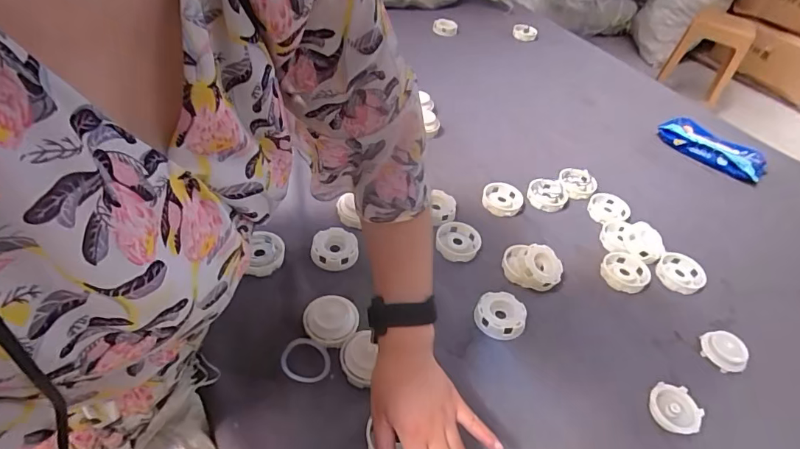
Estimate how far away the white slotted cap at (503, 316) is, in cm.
56.9
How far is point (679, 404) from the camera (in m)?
0.501
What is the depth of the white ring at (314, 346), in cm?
50.4
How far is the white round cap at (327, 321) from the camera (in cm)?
52.6
